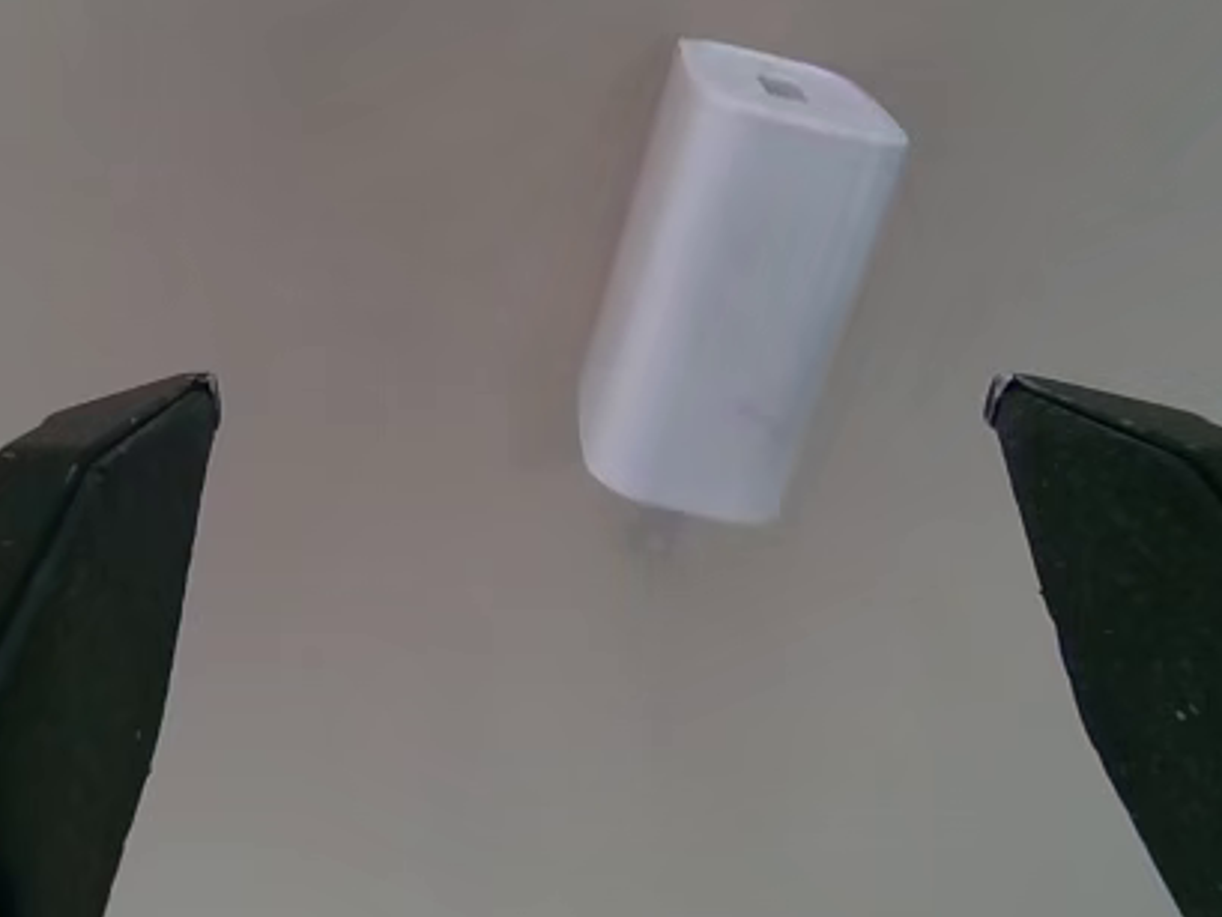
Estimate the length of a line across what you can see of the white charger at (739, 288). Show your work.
Real size ≈ 3.0 cm
Endpoints: (617, 251), (846, 321)
Size in the image = √((846 − 617)² + (321 − 251)²) = 239 px
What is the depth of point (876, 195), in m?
0.13
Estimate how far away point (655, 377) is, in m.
0.14
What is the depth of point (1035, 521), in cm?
9.8
